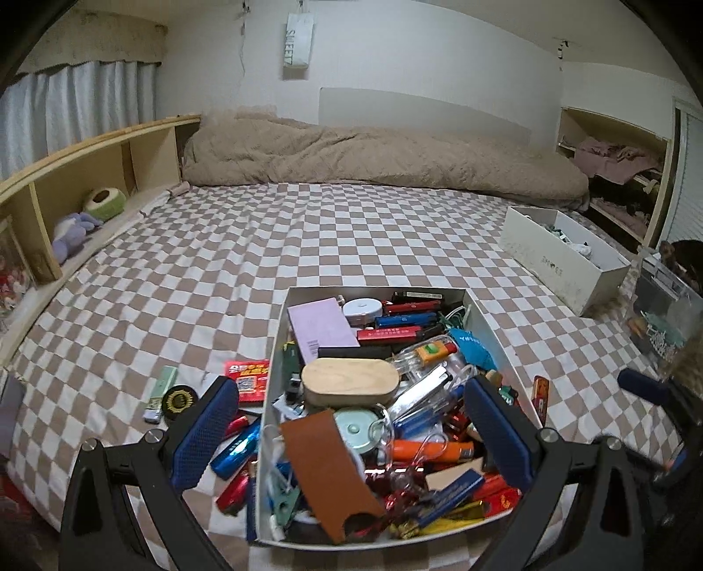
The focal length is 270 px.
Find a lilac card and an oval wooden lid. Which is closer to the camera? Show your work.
Lilac card: pixel (321, 327), depth ≈ 31.5 cm
Oval wooden lid: pixel (349, 380), depth ≈ 24.2 cm
Depths: 24.2 < 31.5
Answer: oval wooden lid
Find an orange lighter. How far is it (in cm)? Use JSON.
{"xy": [433, 449], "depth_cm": 20.1}
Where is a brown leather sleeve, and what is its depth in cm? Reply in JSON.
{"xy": [327, 470], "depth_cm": 17.3}
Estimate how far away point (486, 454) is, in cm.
19.0
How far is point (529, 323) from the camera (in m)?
0.398
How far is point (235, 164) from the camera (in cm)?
86.7
